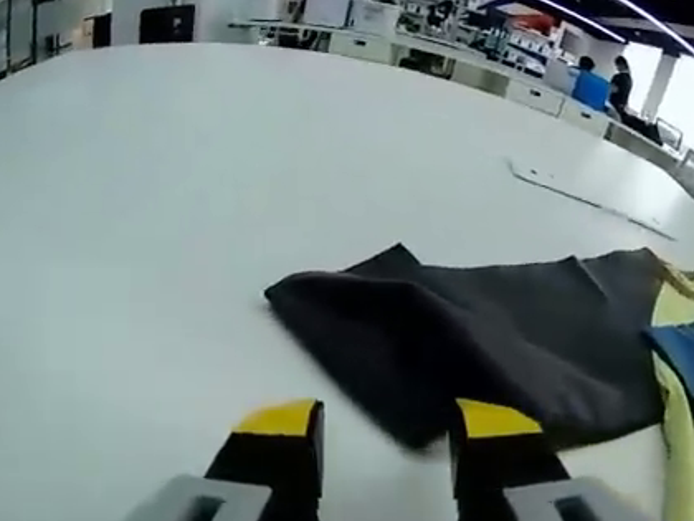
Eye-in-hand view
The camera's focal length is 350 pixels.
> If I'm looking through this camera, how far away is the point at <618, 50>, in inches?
149.5 inches
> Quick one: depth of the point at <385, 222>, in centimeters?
25.3 centimeters
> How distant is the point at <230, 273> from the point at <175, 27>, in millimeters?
2402 millimeters
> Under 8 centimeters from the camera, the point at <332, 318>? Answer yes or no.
no
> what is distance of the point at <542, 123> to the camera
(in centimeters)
66.3 centimeters
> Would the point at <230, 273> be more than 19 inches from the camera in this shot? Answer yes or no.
no
